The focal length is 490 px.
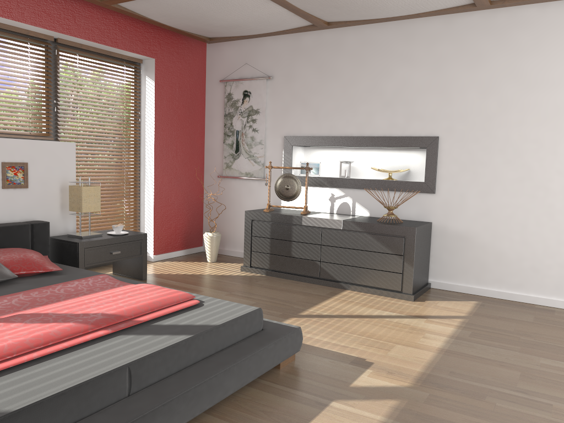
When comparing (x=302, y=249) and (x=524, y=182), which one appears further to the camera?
(x=302, y=249)

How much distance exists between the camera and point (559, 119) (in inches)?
152

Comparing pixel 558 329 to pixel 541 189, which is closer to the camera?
pixel 558 329

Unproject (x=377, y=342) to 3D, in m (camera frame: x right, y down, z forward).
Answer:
(0.59, 0.81, 3.02)

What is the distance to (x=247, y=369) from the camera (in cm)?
226

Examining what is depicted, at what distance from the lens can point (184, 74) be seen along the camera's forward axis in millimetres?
5365

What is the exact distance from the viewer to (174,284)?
4.27 m

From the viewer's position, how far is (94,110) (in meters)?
4.64

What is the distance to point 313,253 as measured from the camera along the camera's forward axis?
4.45 meters

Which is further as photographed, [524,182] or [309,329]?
[524,182]

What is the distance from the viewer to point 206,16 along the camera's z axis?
4.20 m

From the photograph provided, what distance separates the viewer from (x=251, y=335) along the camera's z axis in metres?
2.56

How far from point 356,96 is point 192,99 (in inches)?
75.0

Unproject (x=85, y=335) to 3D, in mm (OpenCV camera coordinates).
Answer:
(-836, 525, 2074)

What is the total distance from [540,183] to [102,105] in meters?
3.97

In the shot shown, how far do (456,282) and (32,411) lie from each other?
3.67 meters

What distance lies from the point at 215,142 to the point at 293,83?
1.19m

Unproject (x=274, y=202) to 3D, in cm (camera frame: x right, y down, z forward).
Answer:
(-9, -9, 530)

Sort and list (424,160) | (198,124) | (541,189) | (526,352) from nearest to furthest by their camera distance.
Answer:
1. (526,352)
2. (541,189)
3. (424,160)
4. (198,124)

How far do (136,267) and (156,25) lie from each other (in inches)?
97.0

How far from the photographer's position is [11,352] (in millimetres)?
1820

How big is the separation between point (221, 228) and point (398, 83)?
2.56 m

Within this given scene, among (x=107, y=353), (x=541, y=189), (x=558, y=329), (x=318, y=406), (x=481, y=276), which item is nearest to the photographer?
(x=107, y=353)
